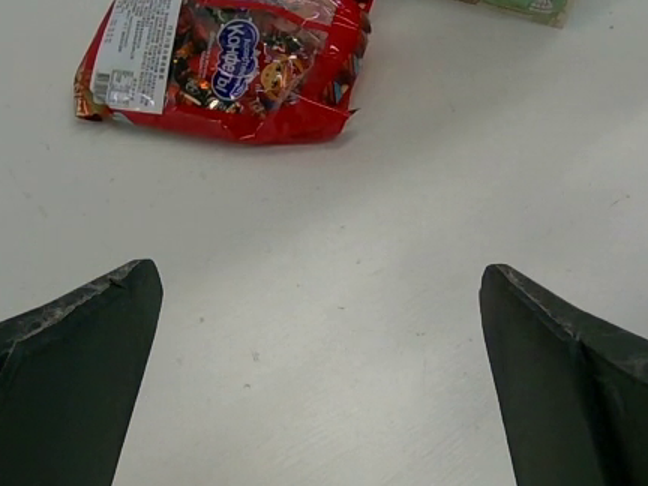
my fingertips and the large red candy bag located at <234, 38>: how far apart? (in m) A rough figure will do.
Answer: The fingertips are 0.36 m from the large red candy bag located at <234, 38>.
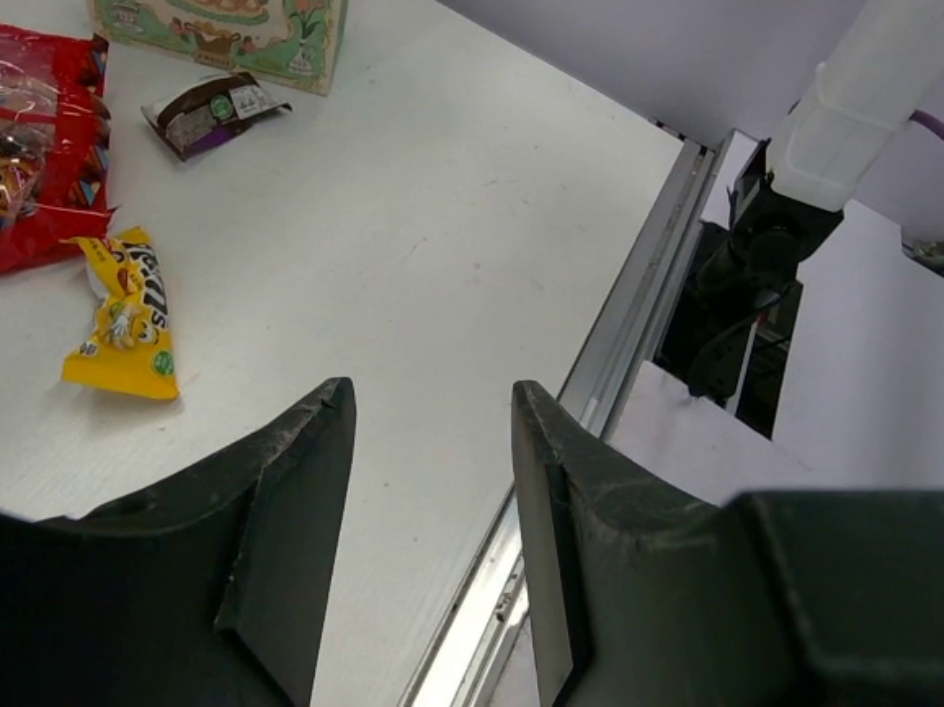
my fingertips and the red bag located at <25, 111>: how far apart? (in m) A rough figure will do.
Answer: The fingertips are 0.43 m from the red bag located at <25, 111>.
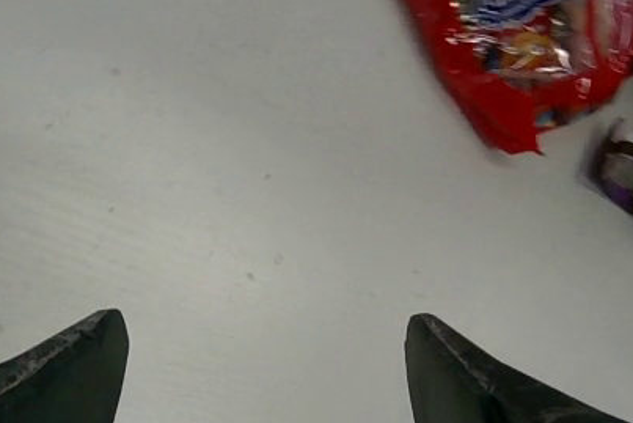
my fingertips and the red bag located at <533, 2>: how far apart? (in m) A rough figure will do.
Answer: The fingertips are 0.34 m from the red bag located at <533, 2>.
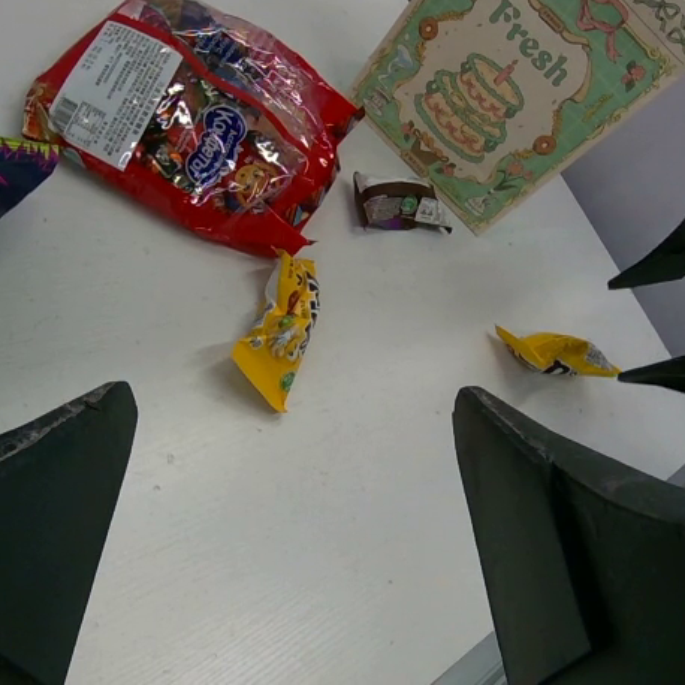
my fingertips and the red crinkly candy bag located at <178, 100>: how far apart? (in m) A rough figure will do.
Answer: The fingertips are 0.35 m from the red crinkly candy bag located at <178, 100>.
